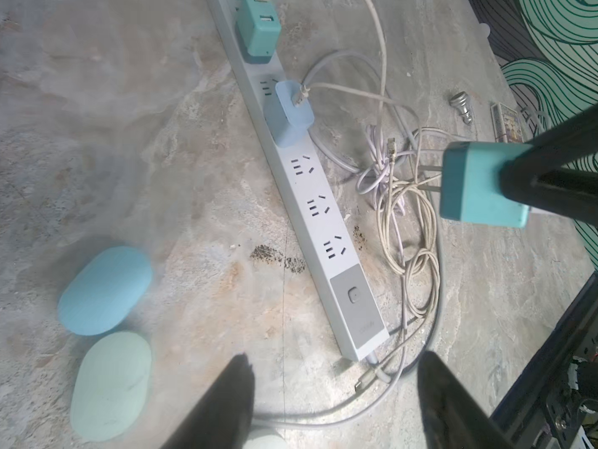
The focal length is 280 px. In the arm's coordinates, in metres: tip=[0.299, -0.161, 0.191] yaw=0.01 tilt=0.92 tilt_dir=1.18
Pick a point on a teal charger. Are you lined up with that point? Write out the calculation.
Teal charger: pixel (256, 18)
Going straight down, the gripper lands at: (239, 332)
Offset right in the image ≈ -0.026 m, ignoring height (the point only appears right of the landing spot because of the viewpoint)
Offset up in the image ≈ 0.246 m
Image right, in the arm's axes = (cos(yaw), sin(yaw)) = (cos(0.01), sin(0.01)) = (1.000, 0.010)
Image up, in the arm's axes = (-sin(yaw), cos(yaw)) = (-0.010, 1.000)
Move = offset right * image right + offset up * image up = -0.026 * (1.000, 0.010) + 0.246 * (-0.010, 1.000) = (-0.028, 0.246) m
Target = tip + move = (0.299, -0.161) + (-0.028, 0.246) = (0.271, 0.085) m
Length of the move = sqrt((-0.028)^2 + 0.246^2) = 0.248 m
Lined up (within 0.02 m)? 0.248 >= 0.02, so no
